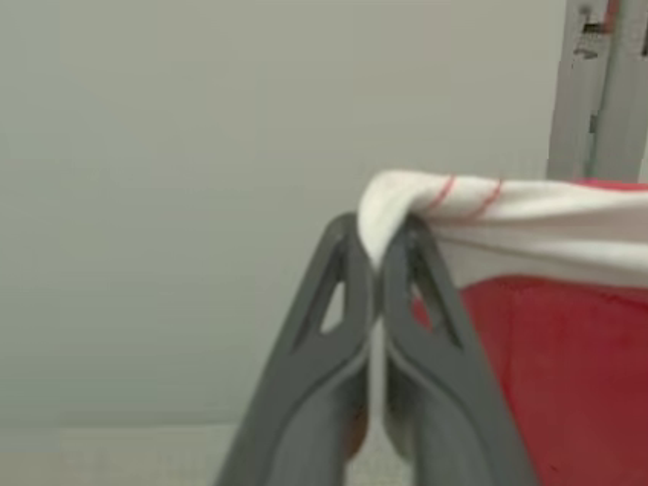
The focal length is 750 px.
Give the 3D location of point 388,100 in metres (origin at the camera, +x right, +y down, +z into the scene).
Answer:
(0.047, -0.100, 0.517)

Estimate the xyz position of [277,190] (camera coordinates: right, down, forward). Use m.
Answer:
(-0.033, -0.039, 0.545)

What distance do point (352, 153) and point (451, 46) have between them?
0.102 meters

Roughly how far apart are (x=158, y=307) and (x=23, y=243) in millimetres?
109

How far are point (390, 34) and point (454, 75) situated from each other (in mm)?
54

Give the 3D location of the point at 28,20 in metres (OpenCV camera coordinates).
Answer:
(-0.191, -0.145, 0.483)

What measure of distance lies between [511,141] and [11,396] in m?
0.442

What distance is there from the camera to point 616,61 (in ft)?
1.685

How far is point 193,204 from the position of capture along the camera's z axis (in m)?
0.547

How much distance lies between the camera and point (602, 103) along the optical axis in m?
0.527

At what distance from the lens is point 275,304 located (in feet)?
1.921

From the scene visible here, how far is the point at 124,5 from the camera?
48.1 cm

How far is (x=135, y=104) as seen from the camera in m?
0.512

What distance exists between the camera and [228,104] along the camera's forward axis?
1.688 ft

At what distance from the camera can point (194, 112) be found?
1.691 feet

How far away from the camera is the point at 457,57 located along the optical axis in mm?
506
